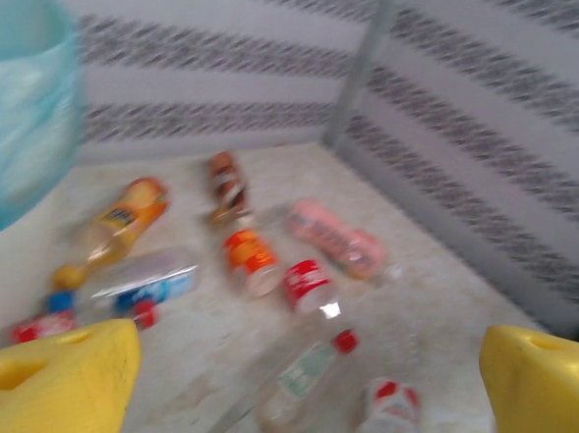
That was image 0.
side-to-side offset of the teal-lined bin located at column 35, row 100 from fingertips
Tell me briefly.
0.180 m left, roughly.
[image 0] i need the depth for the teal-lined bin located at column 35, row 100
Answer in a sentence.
That's 0.249 m.
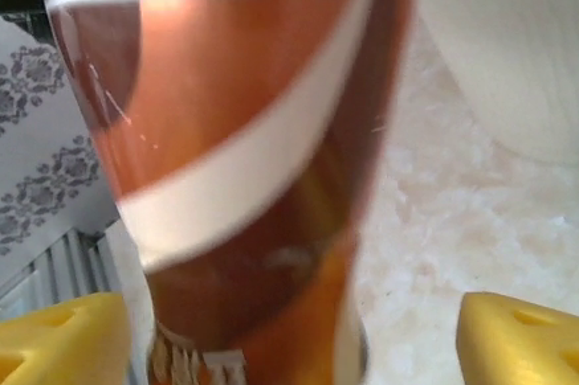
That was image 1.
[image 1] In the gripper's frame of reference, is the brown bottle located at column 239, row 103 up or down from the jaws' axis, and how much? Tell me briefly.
Just 0.048 m up.
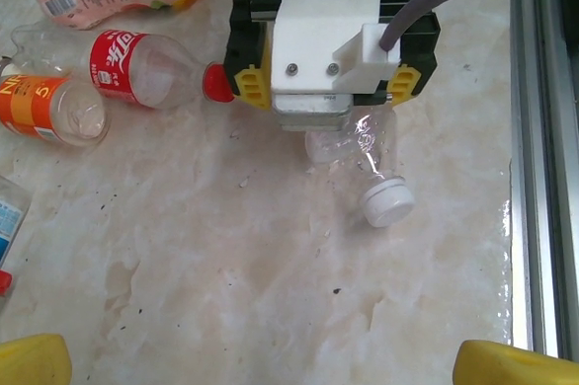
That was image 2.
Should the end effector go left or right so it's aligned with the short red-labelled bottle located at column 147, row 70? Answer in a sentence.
It's left for the short red-labelled bottle located at column 147, row 70.
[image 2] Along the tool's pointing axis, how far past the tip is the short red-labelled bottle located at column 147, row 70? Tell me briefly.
0.288 m from the fingertips.
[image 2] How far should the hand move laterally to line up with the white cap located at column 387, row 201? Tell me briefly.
About 0.077 m right, I think.
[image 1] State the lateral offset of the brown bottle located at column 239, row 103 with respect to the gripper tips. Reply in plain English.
For the brown bottle located at column 239, row 103: 0.007 m left.
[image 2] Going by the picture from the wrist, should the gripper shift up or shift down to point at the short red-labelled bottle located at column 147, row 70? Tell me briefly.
Direction: up.
